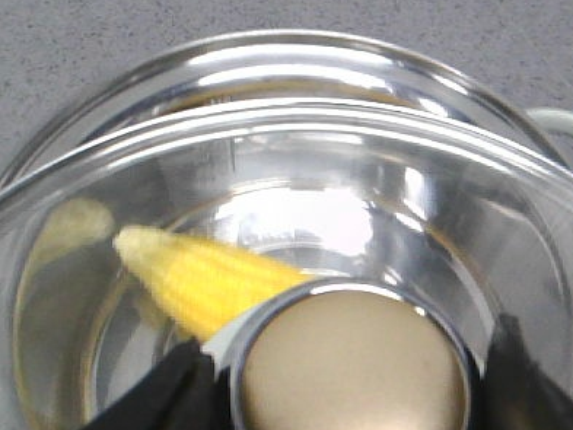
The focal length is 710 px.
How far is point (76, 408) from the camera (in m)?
0.282
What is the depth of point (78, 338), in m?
0.292
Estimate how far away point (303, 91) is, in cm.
32.6
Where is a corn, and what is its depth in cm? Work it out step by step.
Pixel: (204, 282)
Edges: (188, 330), (217, 242)
Size in pixels = √((217 - 188)² + (330 - 242)²) = 93 px
Actual size ≈ 3.9 cm
Depth = focal length × actual size / size in pixels = 710 × 3.9 / 93 = 29.8 cm
